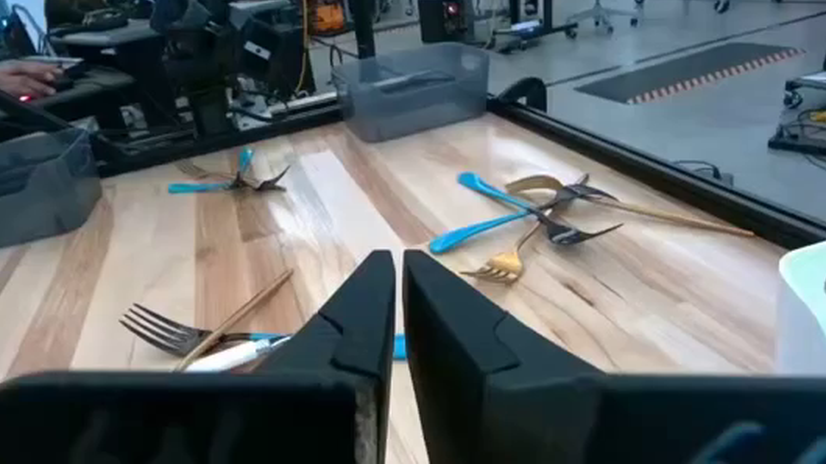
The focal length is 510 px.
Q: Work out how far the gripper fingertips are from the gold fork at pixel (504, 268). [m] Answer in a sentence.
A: I'd put it at 0.282m.
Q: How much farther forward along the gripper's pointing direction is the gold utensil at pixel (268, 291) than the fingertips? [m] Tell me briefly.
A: Looks like 0.241m.
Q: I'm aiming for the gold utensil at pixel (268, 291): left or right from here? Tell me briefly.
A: From what I can see, left.
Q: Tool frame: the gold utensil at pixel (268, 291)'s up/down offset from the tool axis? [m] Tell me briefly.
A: Should be 0.157m down.
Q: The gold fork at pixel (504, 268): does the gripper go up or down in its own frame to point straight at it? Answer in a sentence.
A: Shift down.
